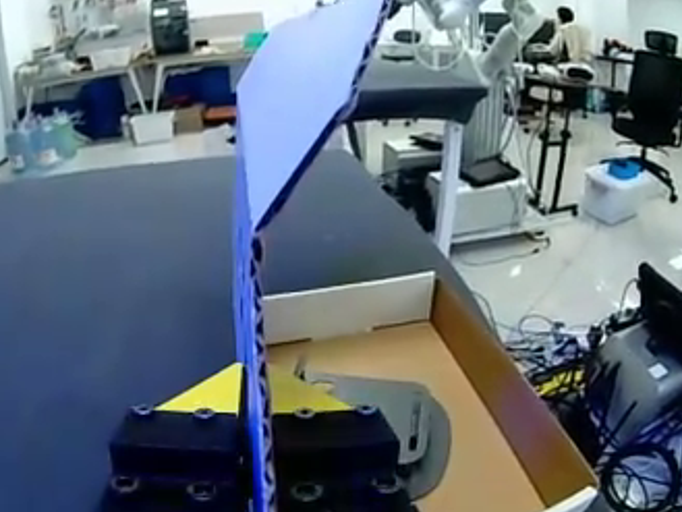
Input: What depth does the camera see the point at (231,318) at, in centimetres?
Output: 31.7 cm
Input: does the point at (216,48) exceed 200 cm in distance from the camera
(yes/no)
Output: yes
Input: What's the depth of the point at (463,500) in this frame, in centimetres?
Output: 19.1 cm
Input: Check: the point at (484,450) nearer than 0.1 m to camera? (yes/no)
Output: no
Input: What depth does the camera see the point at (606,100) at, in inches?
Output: 186.0 in
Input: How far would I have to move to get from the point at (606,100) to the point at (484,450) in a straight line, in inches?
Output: 237.6 in
